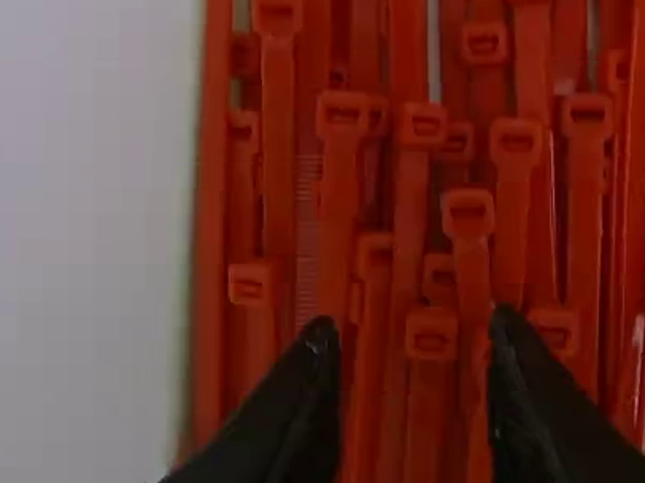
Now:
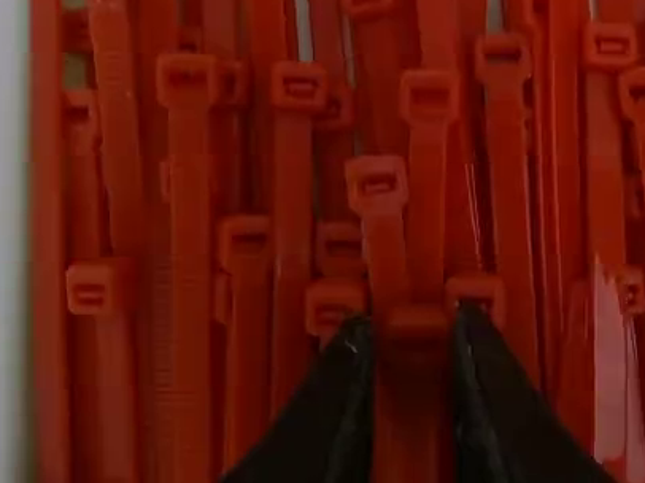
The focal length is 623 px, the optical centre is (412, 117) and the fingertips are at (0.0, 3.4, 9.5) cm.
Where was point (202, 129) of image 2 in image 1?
[351, 159]
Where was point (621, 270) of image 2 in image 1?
out of view
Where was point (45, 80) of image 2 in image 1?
[215, 102]
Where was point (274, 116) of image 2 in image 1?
[400, 150]
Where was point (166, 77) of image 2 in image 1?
[324, 113]
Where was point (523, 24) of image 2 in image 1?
[607, 87]
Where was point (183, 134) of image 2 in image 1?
[335, 163]
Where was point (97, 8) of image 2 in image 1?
[269, 45]
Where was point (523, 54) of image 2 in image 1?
[606, 114]
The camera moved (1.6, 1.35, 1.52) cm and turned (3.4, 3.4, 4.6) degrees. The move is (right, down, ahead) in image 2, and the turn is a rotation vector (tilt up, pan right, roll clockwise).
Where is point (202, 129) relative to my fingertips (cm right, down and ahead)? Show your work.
In image 1: (351, 159)
Lens distortion: small
With the camera's turn undone = (351, 159) rotated by (-3.4, -3.4, -4.6) degrees = (318, 203)
Parallax in x = 318 − 202 = 116 px
Pixels from centre = 318 − 412 = -94 px
Depth = (focal length × move right − pixels from centre × move ahead) / parallax = (623 × 1.6 − (-94) × 1.52) / 116 = (996.8 − (-142.88)) / 116 = 1139.68 / 116 = 9.8 cm
Right of the camera = (x − centre x) × depth / focal length = (202 − 412) × 9.8 / 623 = -3.3 cm
Down from the camera = (y − centre y) × depth / focal length = (129 − 117) × 9.8 / 623 = 0.2 cm
Offset = (right, down, depth) − fingertips = (-3.3, 0.2, 9.8) − (0.0, 3.4, 9.5) = (-3.3, -3.2, 0.3) cm
Between the fingers? no
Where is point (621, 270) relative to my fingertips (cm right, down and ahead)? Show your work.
In image 1: out of view, so can't triangulate
Depth by eye ≈ 9.8 cm
Right of the camera = (x − centre x) × depth / focal length = (621 − 412) × 9.8 / 623 = 3.3 cm
Down from the camera = (y − centre y) × depth / focal length = (270 − 117) × 9.8 / 623 = 2.4 cm
Offset = (right, down, depth) − fingertips = (3.3, 2.4, 9.8) − (0.0, 3.4, 9.5) = (3.3, -1.0, 0.3) cm
Between the fingers? maybe
